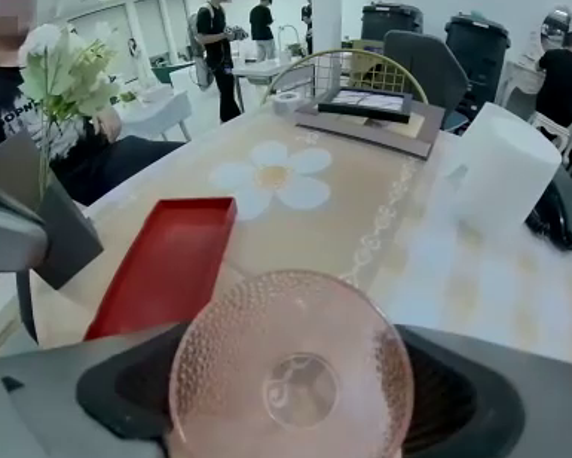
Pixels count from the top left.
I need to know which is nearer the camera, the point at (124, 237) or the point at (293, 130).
The point at (124, 237)
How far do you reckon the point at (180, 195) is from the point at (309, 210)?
177 mm
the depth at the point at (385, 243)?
205 mm
